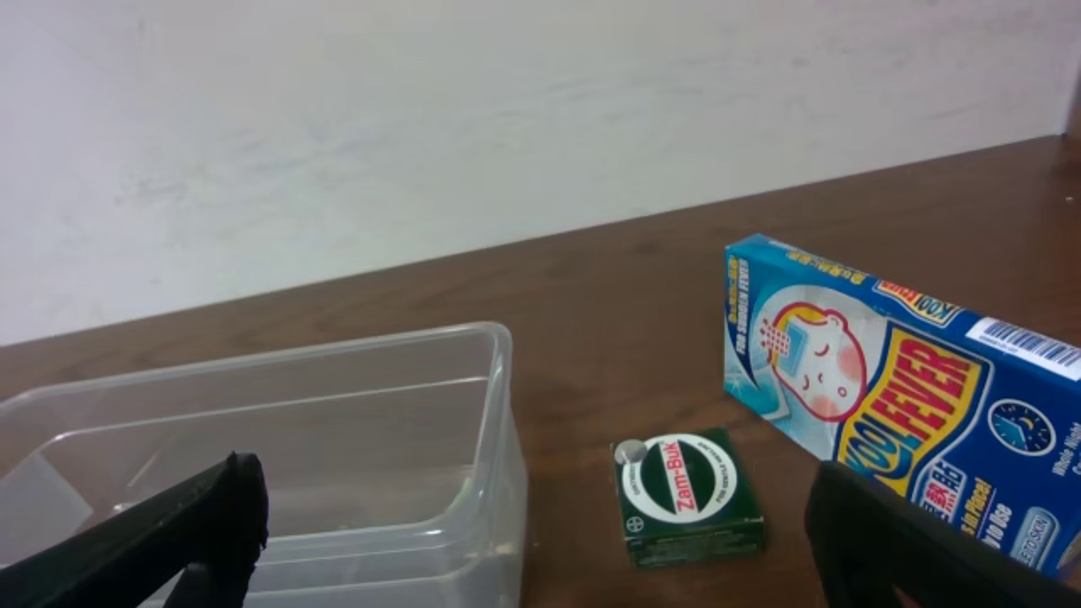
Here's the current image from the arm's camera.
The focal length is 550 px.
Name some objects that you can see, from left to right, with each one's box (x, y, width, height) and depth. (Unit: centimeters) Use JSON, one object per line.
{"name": "clear plastic container", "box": [0, 324, 527, 284], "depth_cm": 34.2}
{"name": "green box", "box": [611, 429, 154, 138], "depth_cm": 25.9}
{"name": "blue box", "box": [725, 235, 356, 343], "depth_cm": 20.9}

